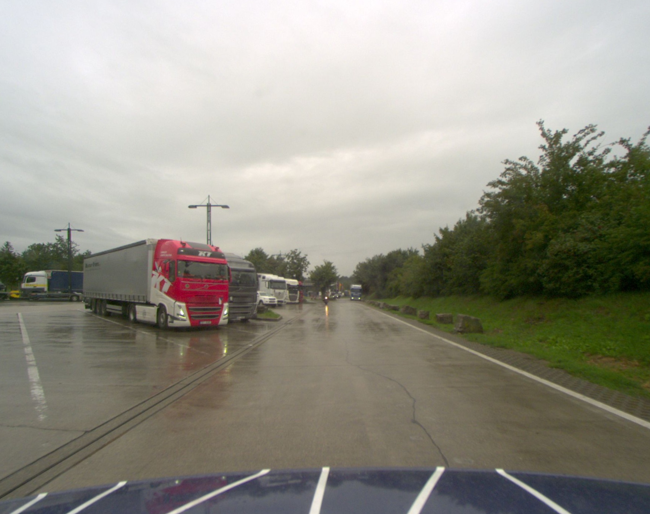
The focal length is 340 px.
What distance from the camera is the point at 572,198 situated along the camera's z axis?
14262 millimetres

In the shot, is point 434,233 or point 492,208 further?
point 434,233

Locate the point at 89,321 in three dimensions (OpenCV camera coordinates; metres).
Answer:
(-12.90, 3.56, 18.28)

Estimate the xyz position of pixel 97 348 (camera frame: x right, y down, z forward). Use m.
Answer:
(-6.88, 2.78, 10.01)

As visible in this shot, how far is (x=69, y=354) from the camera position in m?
9.05

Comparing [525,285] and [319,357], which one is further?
[525,285]

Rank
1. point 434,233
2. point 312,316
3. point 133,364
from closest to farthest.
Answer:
1. point 133,364
2. point 312,316
3. point 434,233

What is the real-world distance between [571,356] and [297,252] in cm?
5798

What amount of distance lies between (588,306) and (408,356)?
717 centimetres

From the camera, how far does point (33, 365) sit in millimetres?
7669

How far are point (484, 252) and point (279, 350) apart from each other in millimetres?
15083

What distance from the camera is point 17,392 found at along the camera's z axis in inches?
220

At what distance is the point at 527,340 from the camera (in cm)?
1075

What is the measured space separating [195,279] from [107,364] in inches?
248

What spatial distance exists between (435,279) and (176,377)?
2443 cm

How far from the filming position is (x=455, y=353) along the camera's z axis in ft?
28.2

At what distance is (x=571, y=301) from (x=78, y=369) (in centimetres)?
1565

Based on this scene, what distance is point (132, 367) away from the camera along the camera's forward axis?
764 centimetres

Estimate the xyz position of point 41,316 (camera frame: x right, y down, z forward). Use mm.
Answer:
(-17048, 3642, 20150)

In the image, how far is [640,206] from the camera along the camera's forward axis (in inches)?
461

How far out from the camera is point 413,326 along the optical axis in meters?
15.3

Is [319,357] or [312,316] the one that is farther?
[312,316]

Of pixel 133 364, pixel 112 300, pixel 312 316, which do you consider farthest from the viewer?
pixel 312 316
